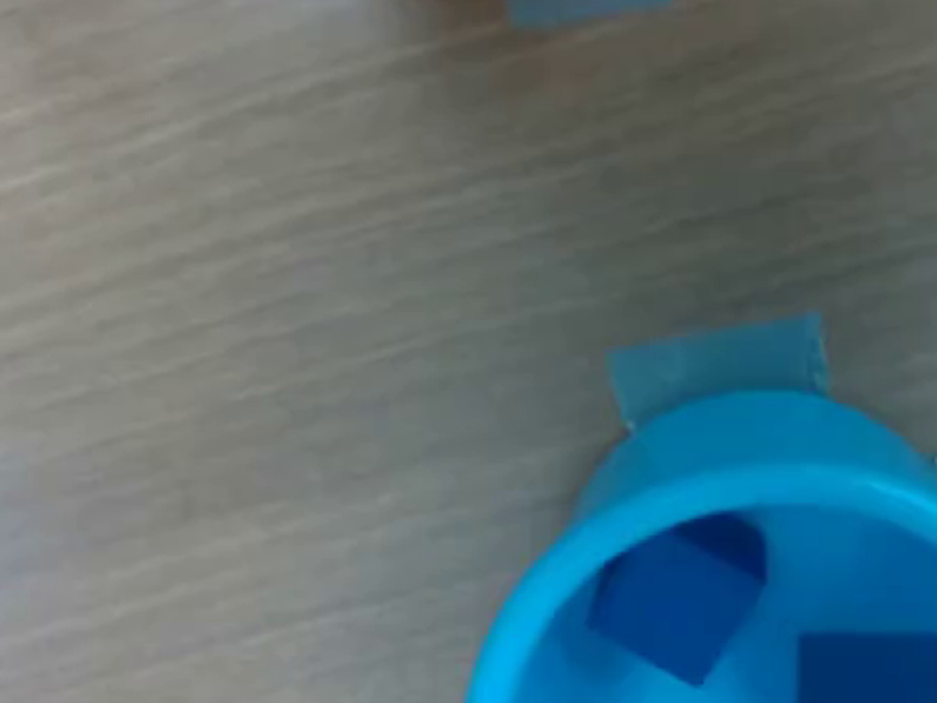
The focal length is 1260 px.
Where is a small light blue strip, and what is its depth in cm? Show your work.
Position in the image: (660, 377)
Edge pixels: (612, 389), (824, 352)
Apparent size = sqrt((824 - 612)**2 + (389 - 352)**2) = 215 px
Physical size ~ 4.4 cm
Distance = focal length * physical size / apparent size = 1260 * 4.4 / 215 = 25.8 cm
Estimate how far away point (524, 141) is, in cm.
24.8
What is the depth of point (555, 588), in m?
0.19
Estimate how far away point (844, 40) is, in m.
0.24
